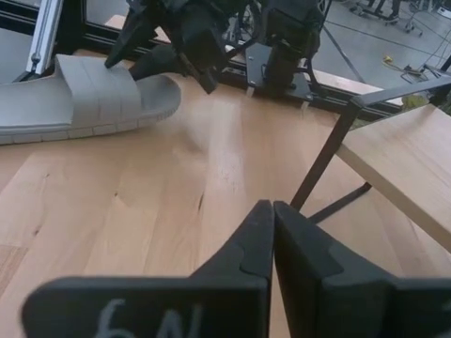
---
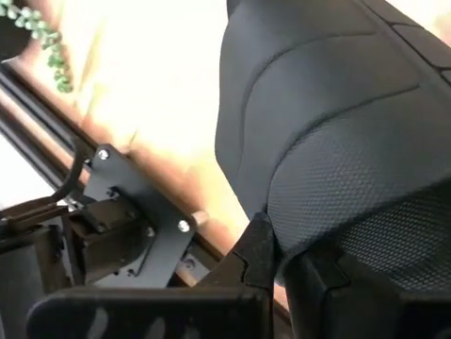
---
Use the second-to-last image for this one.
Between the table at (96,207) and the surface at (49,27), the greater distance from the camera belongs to the surface at (49,27).
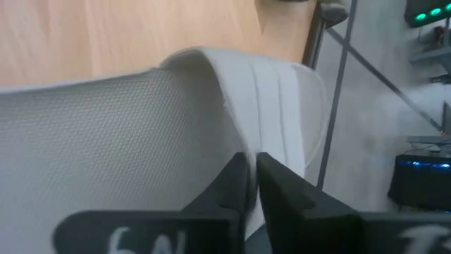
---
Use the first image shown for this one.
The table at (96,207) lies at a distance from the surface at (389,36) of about four hundred fifty-eight centimetres.
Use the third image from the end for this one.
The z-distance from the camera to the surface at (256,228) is eight centimetres.
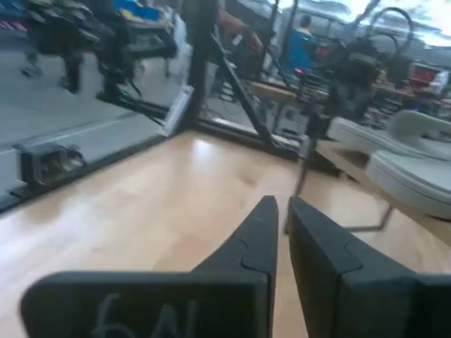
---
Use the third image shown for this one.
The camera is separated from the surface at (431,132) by two hundred seventy-eight centimetres.
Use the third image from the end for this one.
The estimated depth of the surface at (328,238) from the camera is eight centimetres.
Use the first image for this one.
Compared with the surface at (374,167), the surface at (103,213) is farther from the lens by nine centimetres.
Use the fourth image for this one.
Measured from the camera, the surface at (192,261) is thirty-six centimetres away.
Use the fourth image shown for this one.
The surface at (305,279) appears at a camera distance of eight centimetres.
